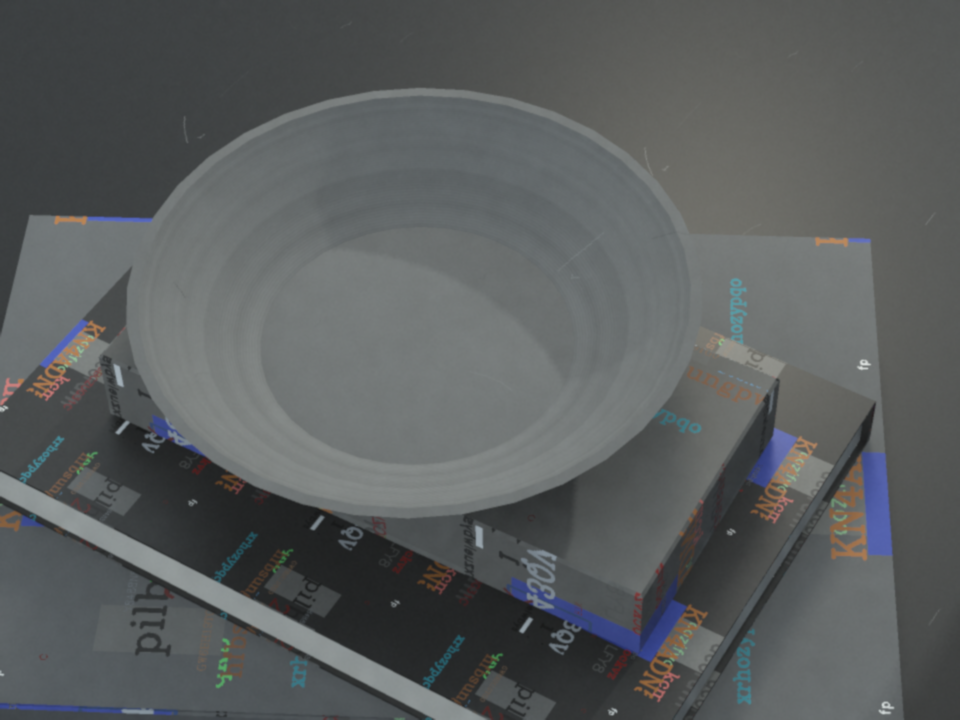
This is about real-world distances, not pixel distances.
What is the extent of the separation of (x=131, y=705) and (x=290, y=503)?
0.216 feet

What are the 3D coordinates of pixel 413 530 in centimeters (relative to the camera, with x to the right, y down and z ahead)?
(-1.7, 4.3, 60.9)

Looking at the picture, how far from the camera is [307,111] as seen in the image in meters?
0.65

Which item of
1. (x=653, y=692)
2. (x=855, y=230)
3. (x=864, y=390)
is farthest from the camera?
(x=855, y=230)

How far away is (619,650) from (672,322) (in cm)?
8.3

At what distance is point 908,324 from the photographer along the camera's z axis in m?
0.72

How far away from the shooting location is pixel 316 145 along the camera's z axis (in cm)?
65.0

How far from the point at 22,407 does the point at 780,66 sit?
0.29 m

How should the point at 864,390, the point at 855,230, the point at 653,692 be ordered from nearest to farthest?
the point at 653,692 < the point at 864,390 < the point at 855,230

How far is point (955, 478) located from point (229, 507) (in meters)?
0.21

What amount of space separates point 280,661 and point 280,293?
0.317 ft

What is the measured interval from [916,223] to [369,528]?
8.94 inches

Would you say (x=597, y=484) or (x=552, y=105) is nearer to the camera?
(x=597, y=484)

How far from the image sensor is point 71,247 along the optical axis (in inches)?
28.01

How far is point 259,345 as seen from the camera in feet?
2.05

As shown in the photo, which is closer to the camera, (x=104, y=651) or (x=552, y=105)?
(x=104, y=651)

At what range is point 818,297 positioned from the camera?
0.69 m

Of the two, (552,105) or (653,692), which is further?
(552,105)

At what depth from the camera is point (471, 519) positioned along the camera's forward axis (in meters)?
0.59

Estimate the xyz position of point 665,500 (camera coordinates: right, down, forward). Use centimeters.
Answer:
(4.6, 3.5, 59.5)

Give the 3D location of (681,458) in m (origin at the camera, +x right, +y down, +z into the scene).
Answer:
(0.050, 0.025, 0.603)

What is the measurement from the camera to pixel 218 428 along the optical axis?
23.14 inches

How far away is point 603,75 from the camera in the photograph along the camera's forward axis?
31.33 inches
